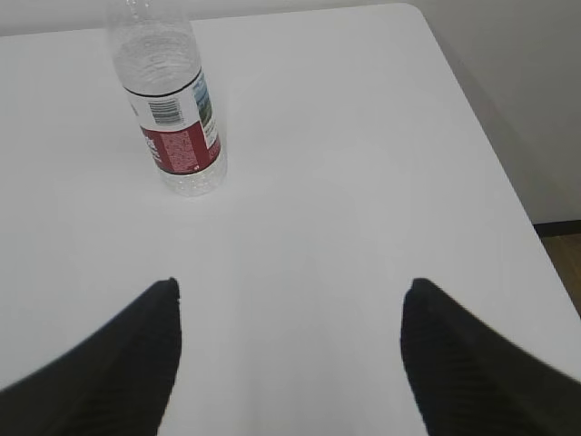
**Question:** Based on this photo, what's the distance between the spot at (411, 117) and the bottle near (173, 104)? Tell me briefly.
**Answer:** Around 26.2 centimeters.

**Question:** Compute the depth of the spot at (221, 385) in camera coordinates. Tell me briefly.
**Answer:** About 30.8 centimeters from the camera.

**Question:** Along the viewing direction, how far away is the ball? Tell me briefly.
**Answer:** I don't see a ball.

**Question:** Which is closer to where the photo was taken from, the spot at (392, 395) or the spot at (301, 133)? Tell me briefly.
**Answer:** The nearer one is the spot at (392, 395).

